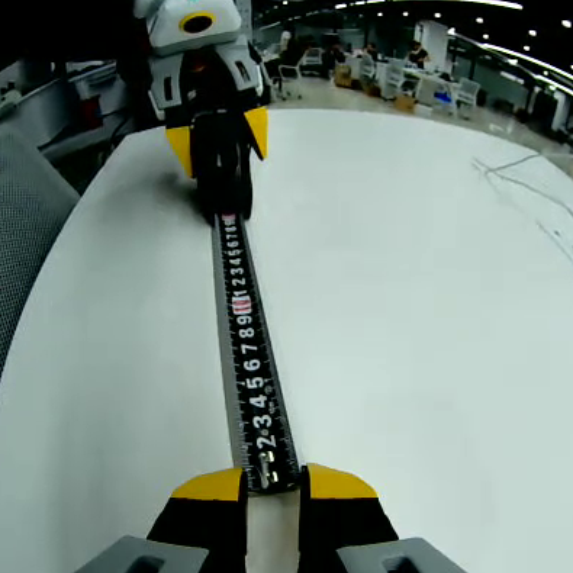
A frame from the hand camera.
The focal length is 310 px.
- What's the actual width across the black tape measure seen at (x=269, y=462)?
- 2.6 cm
